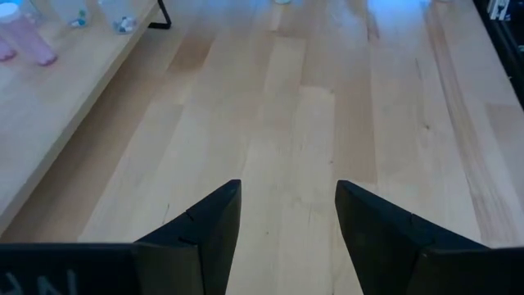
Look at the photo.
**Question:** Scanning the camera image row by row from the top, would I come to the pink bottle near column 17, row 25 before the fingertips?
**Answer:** yes

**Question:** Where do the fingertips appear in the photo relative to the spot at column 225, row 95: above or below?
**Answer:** below

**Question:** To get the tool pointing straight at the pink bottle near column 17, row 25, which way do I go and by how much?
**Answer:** left 26.8cm / up 8.3cm

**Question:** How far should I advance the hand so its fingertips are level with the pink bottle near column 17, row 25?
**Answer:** 20.3cm

